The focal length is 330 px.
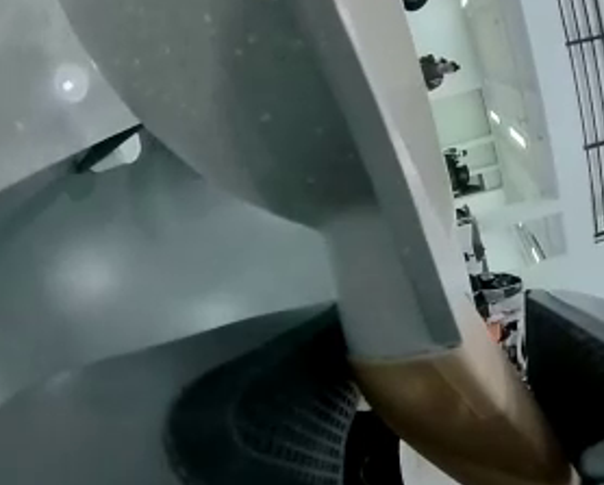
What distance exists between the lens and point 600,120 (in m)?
2.666

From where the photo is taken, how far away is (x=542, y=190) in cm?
396.3

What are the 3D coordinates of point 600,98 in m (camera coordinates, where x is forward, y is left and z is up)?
(2.534, -3.476, 1.560)

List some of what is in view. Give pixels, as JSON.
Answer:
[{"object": "handle", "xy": [466, 396]}]

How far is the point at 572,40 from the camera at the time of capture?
7.695ft

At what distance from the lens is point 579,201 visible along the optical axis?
129.09 inches

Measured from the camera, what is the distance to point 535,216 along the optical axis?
362.4cm

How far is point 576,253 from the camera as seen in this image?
356.2 centimetres

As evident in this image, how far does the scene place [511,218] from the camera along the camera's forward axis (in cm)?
380.3

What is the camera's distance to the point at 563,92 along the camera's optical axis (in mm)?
2697

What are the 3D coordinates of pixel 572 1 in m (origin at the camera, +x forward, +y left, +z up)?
(2.112, -2.866, 2.642)
